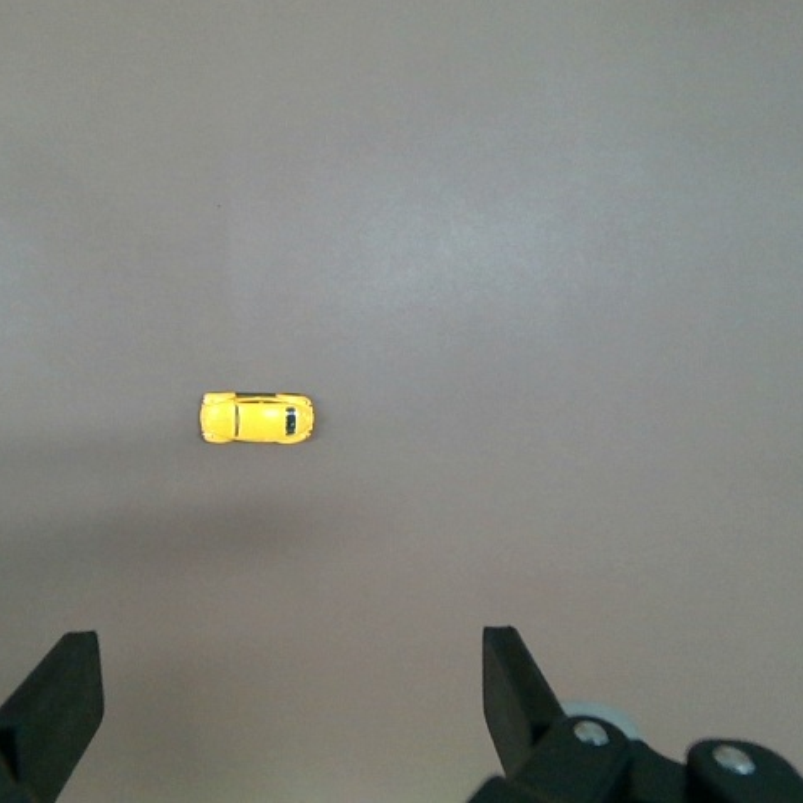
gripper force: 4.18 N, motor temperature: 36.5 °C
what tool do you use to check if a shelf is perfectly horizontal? a spirit level
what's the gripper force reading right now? the gripper force is 4.18 N.
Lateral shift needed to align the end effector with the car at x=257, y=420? left 5.7 cm
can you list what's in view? a yellow toy car and black gripper fingers
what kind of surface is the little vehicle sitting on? a plain grey surface
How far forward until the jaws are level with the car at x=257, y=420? 42.9 cm
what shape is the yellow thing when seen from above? it's a rounded rectangle, longer than it is wide.
